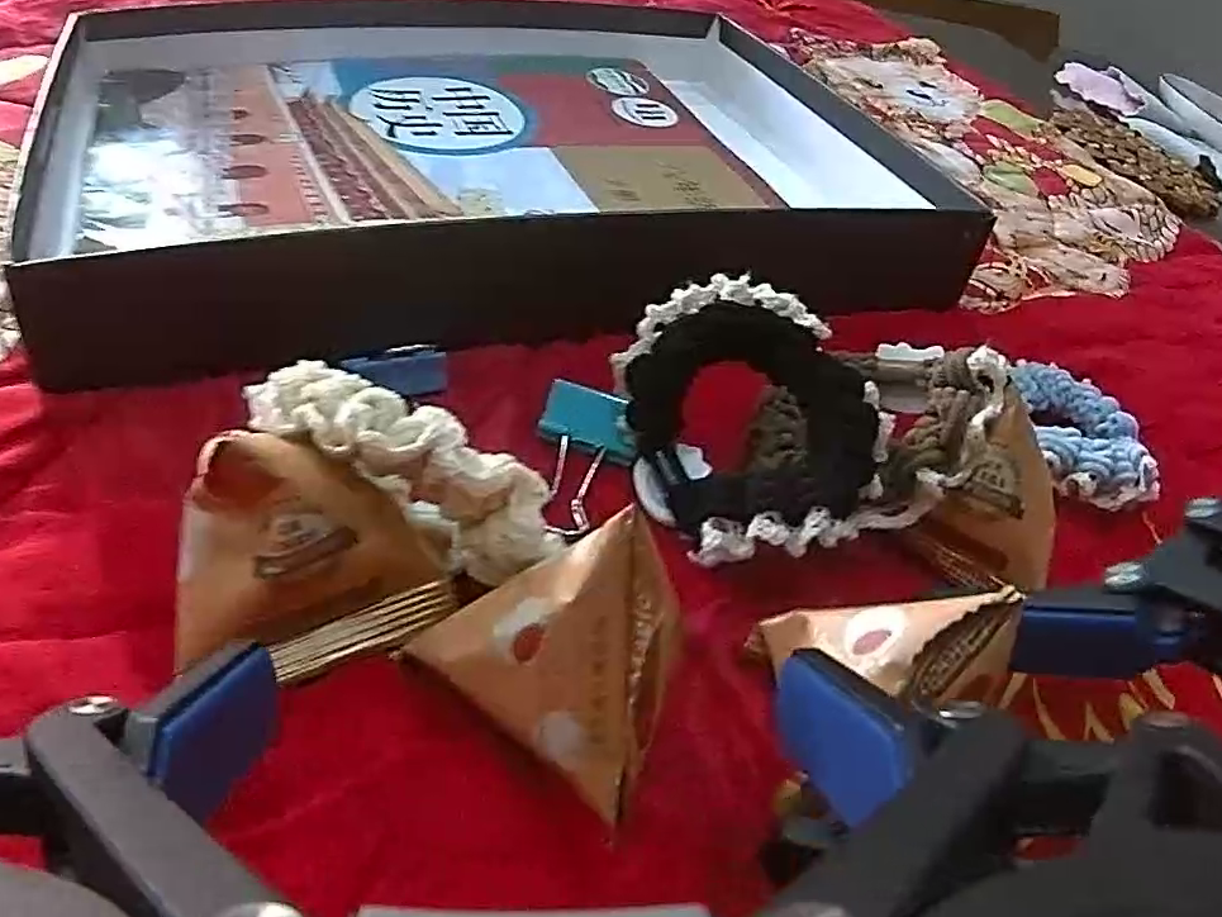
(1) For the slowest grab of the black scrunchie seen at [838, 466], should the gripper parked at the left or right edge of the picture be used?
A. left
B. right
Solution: A.
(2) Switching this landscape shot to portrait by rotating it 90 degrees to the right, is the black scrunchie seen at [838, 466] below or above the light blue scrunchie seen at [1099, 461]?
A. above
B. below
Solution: A.
